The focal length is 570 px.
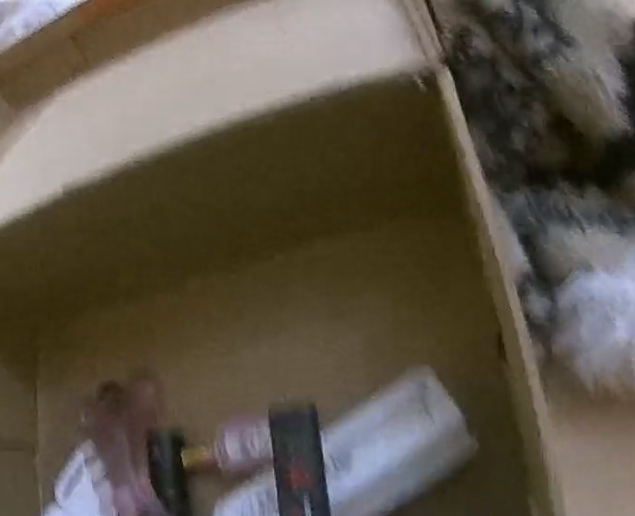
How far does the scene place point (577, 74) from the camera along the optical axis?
0.817ft

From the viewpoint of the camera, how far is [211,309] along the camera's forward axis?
299 mm

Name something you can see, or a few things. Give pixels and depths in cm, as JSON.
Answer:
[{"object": "cardboard box", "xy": [211, 261], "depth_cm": 29.8}, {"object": "white tube", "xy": [351, 473], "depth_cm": 20.6}, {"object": "black slim box", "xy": [304, 510], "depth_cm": 18.9}]

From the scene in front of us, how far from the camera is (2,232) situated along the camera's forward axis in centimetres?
23.7

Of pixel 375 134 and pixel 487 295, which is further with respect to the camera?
pixel 487 295

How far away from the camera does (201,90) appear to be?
23.9 centimetres

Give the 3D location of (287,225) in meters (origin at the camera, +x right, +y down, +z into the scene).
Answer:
(-0.014, -0.016, 0.277)

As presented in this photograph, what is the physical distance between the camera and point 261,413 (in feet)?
0.875

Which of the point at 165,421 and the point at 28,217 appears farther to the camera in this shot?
the point at 165,421

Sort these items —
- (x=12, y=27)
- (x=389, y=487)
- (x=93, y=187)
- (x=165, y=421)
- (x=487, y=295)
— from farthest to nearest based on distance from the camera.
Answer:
(x=12, y=27) > (x=165, y=421) > (x=487, y=295) > (x=93, y=187) > (x=389, y=487)

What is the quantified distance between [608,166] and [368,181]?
132mm

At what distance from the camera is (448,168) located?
245 mm

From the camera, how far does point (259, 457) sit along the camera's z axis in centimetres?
24.7

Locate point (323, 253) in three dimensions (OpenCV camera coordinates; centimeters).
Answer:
(0.3, -0.2, 29.1)

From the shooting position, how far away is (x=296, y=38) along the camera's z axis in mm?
247

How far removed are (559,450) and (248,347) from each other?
0.160 m

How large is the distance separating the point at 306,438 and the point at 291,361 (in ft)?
0.240

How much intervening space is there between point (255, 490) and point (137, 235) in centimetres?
13.2
